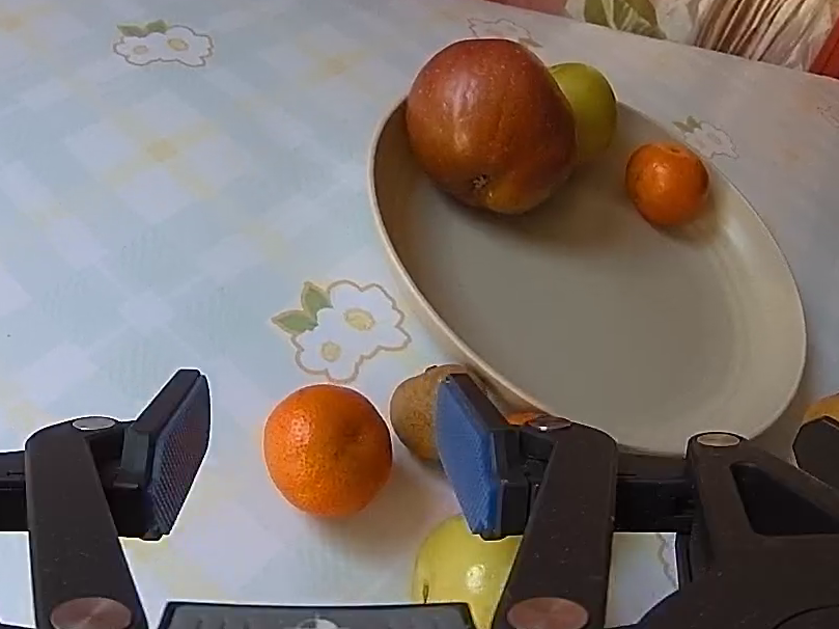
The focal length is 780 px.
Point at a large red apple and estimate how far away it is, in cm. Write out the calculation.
Position in the image: (492, 128)
Opposite edges: (427, 62), (555, 189)
Apparent size = √((555 - 427)² + (189 - 62)²) = 180 px
Real size ≈ 7.0 cm
Depth = focal length · real size / apparent size = 780 · 7.0 / 180 = 30.3 cm
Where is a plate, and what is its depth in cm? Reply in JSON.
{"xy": [595, 316], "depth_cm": 28.4}
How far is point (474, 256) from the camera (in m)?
0.288
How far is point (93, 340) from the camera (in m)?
0.228
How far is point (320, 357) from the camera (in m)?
0.246
